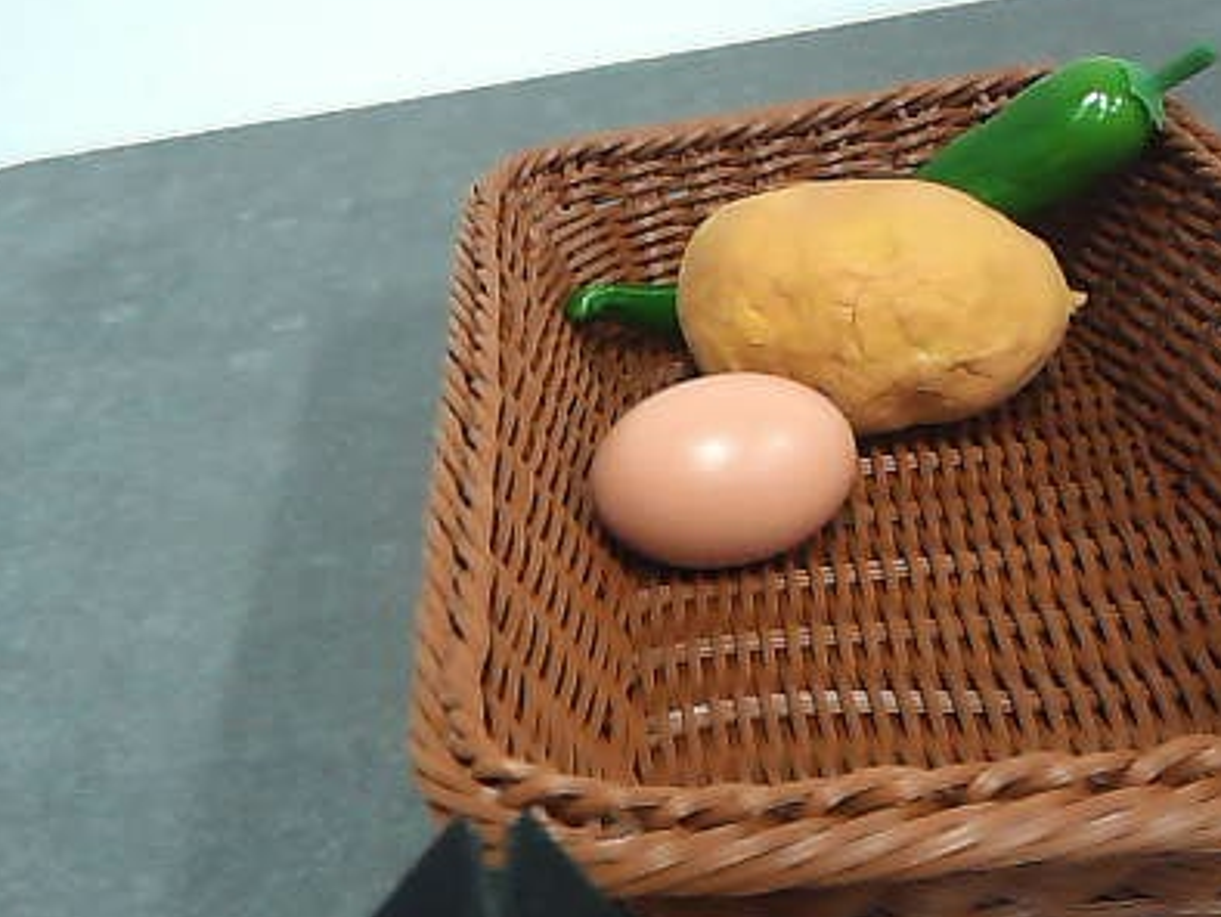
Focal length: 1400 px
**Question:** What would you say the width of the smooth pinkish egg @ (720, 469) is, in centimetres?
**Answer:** The breadth of the smooth pinkish egg @ (720, 469) is about 6 cm.

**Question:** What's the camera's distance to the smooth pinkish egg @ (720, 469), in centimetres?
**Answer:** The camera sees the smooth pinkish egg @ (720, 469) at a depth of 30 cm.

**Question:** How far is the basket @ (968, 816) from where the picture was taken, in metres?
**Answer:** The range from the camera to the basket @ (968, 816) is 0.19 m.

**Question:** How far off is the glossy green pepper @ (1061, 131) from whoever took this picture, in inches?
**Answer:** The z-distance from the camera to the glossy green pepper @ (1061, 131) is 14 in.

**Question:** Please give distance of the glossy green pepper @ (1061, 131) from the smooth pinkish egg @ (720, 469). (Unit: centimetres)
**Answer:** The direct distance between the glossy green pepper @ (1061, 131) and the smooth pinkish egg @ (720, 469) works out to 15 cm.

